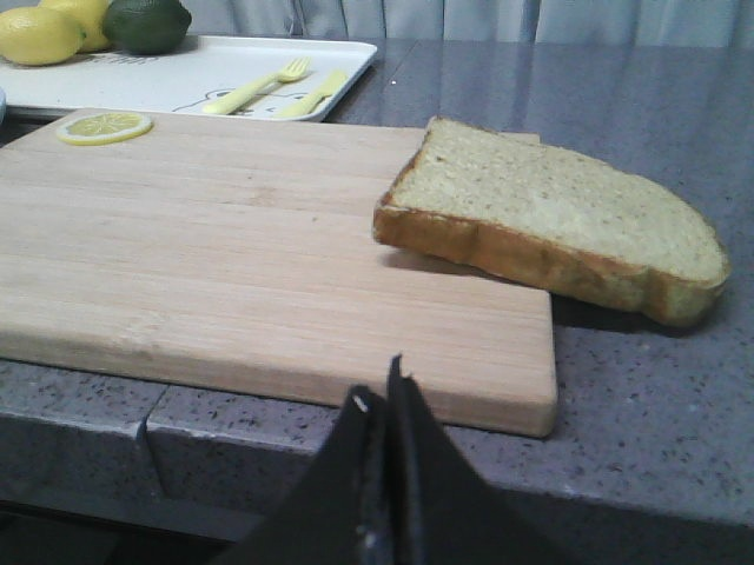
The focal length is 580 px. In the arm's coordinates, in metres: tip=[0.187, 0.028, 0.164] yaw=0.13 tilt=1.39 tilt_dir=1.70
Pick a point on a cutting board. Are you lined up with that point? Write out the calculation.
Cutting board: at (200, 252)
Going straight down, the gripper lands at: (394, 550)
Gap right in the picture ≈ -0.081 m
Gap up in the picture ≈ 0.140 m
Picture right, in the arm's axes = (cos(yaw), sin(yaw)) = (cos(0.13), sin(0.13)) = (0.992, 0.130)
Picture up, in the arm's axes = (-sin(yaw), cos(yaw)) = (-0.130, 0.992)
Move = gap right · picture right + gap up · picture up = -0.081 · (0.992, 0.130) + 0.140 · (-0.130, 0.992) = (-0.099, 0.128) m
New position = tip + move = (0.187, 0.028) + (-0.099, 0.128) = (0.088, 0.156) m
Length of the move = √((-0.099)² + 0.128²) = 0.162 m
Lined up (within 0.02 m)? 0.162 ≥ 0.02, so no
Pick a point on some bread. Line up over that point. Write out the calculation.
Bread: at (533, 212)
Going straight down, the gripper lands at: (394, 550)
Gap right in the picture ≈ 0.063 m
Gap up in the picture ≈ 0.137 m
Picture right, in the arm's axes = (cos(yaw), sin(yaw)) = (cos(0.13), sin(0.13)) = (0.992, 0.130)
Picture up, in the arm's axes = (-sin(yaw), cos(yaw)) = (-0.130, 0.992)
Move = gap right · picture right + gap up · picture up = 0.063 · (0.992, 0.130) + 0.137 · (-0.130, 0.992) = (0.045, 0.144) m
New position = tip + move = (0.187, 0.028) + (0.045, 0.144) = (0.232, 0.172) m
Length of the move = √(0.045² + 0.144²) = 0.151 m
Lined up to begin with (within 0.02 m)? 0.151 ≥ 0.02, so no
